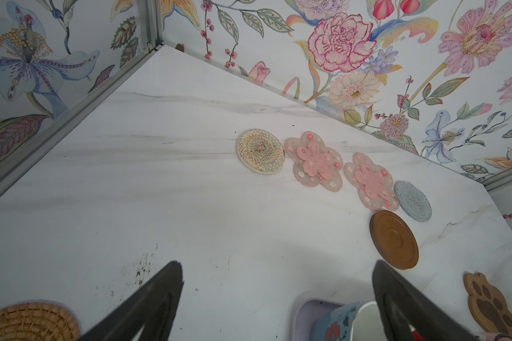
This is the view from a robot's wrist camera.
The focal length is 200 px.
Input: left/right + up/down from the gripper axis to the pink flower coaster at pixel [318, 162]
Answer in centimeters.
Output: To center the pink flower coaster at pixel [318, 162] on the tool axis, the gripper moves 9.8 cm right and 11.7 cm down.
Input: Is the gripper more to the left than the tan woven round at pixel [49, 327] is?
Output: No
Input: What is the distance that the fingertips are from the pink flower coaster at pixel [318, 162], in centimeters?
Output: About 37.0 cm from the pink flower coaster at pixel [318, 162].
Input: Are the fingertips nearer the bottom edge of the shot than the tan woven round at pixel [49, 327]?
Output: No.
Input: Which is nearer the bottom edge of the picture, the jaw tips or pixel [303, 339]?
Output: Pixel [303, 339] is nearer the bottom of the picture than the jaw tips.
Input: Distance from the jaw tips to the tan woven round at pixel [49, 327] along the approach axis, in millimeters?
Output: 42 mm forward.
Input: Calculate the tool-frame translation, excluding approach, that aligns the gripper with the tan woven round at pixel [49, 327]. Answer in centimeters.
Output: The alignment correction needed for the tan woven round at pixel [49, 327] in the gripper's frame is 21.4 cm left and 12.7 cm down.
